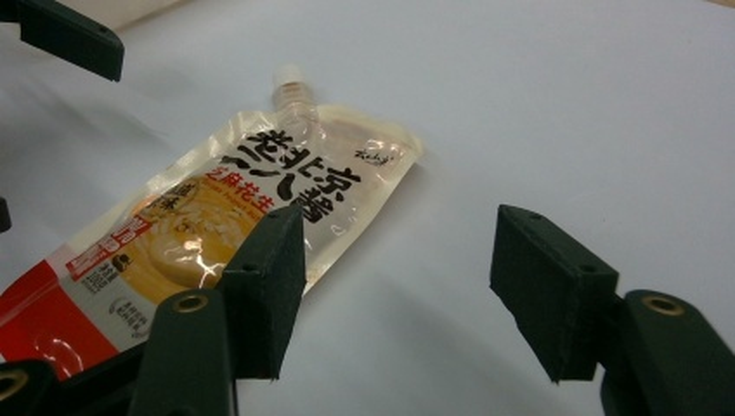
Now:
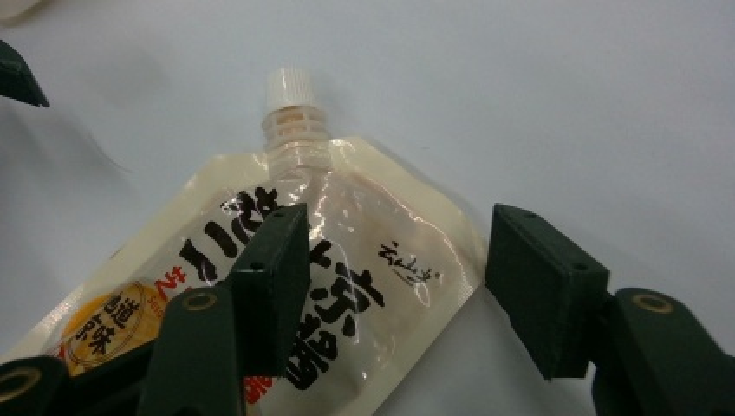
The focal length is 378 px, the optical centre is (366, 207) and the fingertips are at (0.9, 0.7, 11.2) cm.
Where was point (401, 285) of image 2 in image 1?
[370, 167]
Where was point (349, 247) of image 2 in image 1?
[335, 157]
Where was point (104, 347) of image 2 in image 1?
[173, 206]
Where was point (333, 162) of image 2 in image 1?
[320, 116]
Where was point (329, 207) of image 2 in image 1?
[320, 140]
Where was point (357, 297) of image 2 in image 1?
[343, 182]
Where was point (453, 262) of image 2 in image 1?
[401, 152]
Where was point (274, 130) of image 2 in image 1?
[281, 97]
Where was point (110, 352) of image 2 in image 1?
[178, 207]
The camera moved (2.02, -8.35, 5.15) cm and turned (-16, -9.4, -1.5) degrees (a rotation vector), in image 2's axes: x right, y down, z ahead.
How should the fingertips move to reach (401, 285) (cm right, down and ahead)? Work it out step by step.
Match in image 1: (370, 167)
Lens distortion: small
Without the rotation = (370, 167) rotated by (16, 9.4, 1.5) degrees = (438, 53)
Disparity in y = 53 - 285 = -232 px
Pixels from centre = 53 - 207 = -154 px
Depth = (focal length * move down - pixels from centre * move ahead) / disparity = (378 * (-8.35) - (-154) * 5.15) / (-232) = (-3156.3 - (-793.1)) / (-232) = -2363.2 / (-232) = 10.2 cm
Right of the camera = (x - centre x) * depth / focal length = (401 - 366) * 10.2 / 378 = 0.9 cm
Down from the camera = (y - centre y) * depth / focal length = (285 - 207) * 10.2 / 378 = 2.1 cm
Offset = (right, down, depth) - fingertips = (0.9, 2.1, 10.2) - (0.9, 0.7, 11.2) = (0.0, 1.4, -1.0) cm
Would the fingertips close on that exact spot? maybe
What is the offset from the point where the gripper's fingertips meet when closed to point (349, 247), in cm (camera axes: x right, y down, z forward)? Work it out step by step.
Match in image 1: (335, 157)
Lens distortion: small
Without the rotation = (335, 157) rotated by (16, 9.4, 1.5) degrees = (400, 42)
Disparity in y = 42 - 247 = -205 px
Pixels from centre = 42 - 207 = -165 px
Depth = (focal length * move down - pixels from centre * move ahead) / disparity = (378 * (-8.35) - (-165) * 5.15) / (-205) = (-3156.3 - (-849.75)) / (-205) = -2306.55 / (-205) = 11.3 cm
Right of the camera = (x - centre x) * depth / focal length = (349 - 366) * 11.3 / 378 = -0.5 cm
Down from the camera = (y - centre y) * depth / focal length = (247 - 207) * 11.3 / 378 = 1.2 cm
Offset = (right, down, depth) - fingertips = (-0.5, 1.2, 11.3) - (0.9, 0.7, 11.2) = (-1.4, 0.5, 0.1) cm
Would the fingertips close on that exact spot? yes
